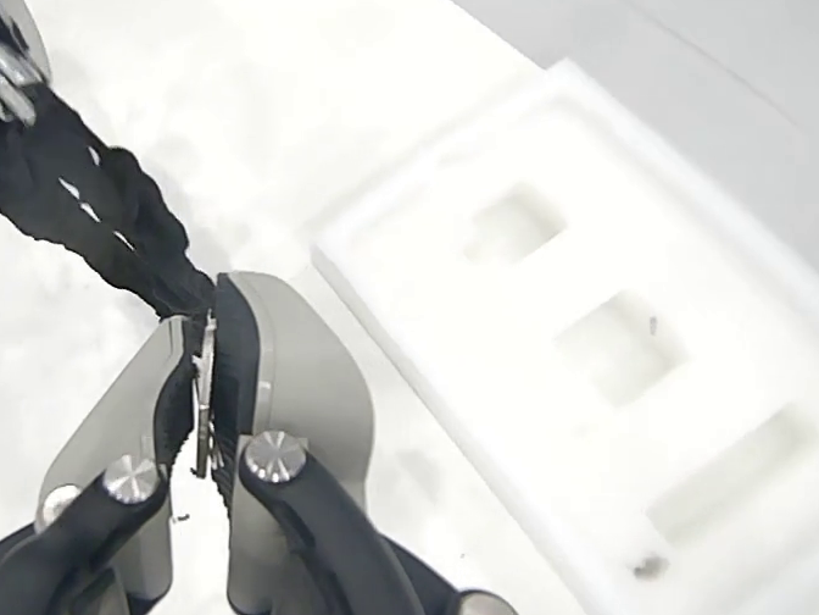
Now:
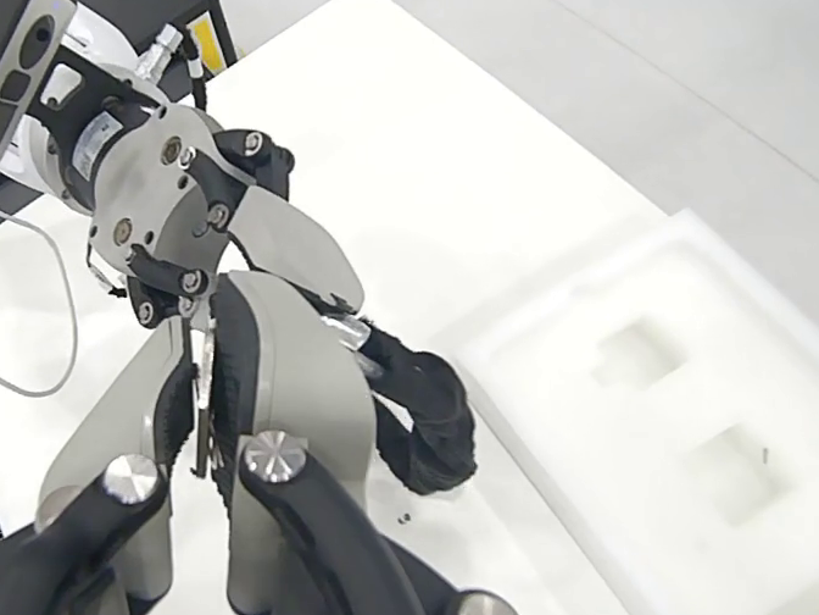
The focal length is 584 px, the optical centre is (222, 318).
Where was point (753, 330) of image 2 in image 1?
[640, 187]
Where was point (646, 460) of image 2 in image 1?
[522, 340]
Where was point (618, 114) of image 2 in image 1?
[538, 15]
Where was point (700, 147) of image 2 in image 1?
[620, 45]
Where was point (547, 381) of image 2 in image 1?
[414, 261]
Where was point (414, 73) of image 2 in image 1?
out of view
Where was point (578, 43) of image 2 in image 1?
out of view
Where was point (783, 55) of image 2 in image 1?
out of view
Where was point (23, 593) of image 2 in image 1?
on the gripper
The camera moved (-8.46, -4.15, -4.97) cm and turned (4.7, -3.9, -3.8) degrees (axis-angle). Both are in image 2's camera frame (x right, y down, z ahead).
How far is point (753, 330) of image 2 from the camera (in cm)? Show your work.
Match in image 1: (640, 187)
Lens distortion: too large to triangulate
Estimated depth: about 37.1 cm
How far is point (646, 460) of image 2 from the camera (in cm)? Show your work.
Match in image 1: (522, 340)
Lens distortion: too large to triangulate
Estimated depth: about 36.4 cm
